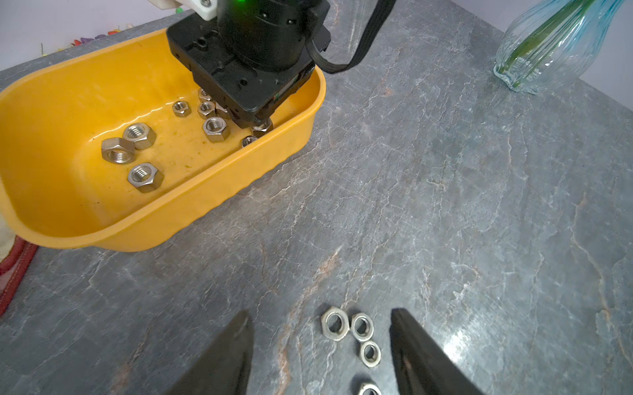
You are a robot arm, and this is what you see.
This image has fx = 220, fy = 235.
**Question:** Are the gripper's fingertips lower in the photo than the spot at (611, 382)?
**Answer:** no

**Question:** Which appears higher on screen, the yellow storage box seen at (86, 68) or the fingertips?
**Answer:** the yellow storage box seen at (86, 68)

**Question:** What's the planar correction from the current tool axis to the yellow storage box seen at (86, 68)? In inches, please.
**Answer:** left: 8.1 inches, up: 3.7 inches

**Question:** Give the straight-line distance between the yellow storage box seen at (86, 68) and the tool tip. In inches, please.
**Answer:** ~10.9 inches

